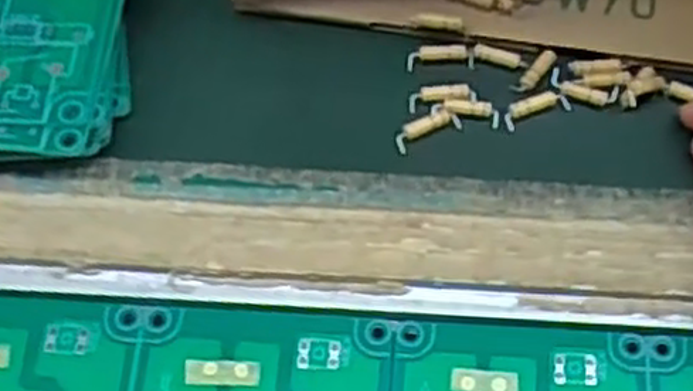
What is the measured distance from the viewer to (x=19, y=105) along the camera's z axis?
1.136ft

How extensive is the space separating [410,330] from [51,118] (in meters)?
0.138

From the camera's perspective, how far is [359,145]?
1.176 feet

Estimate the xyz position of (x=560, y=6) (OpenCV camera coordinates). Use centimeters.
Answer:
(8.0, -7.0, 37.6)

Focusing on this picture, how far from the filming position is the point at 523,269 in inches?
13.25

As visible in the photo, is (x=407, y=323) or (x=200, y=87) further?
(x=200, y=87)

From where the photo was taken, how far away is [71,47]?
0.356 meters

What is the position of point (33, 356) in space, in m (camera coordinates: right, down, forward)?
(-0.104, 0.054, 0.342)

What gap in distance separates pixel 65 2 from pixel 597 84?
19.1 cm

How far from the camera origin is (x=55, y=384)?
1.104ft

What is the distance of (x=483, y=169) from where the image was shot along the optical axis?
352 mm

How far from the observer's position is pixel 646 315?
1.090 feet

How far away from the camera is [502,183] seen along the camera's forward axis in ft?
1.142

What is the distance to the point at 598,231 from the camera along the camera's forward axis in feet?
1.114

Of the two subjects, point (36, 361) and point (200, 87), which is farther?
point (200, 87)

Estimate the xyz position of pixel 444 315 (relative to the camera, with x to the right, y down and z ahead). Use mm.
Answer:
(33, 40, 338)

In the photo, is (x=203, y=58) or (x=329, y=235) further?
(x=203, y=58)

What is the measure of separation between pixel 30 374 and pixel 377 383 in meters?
0.114
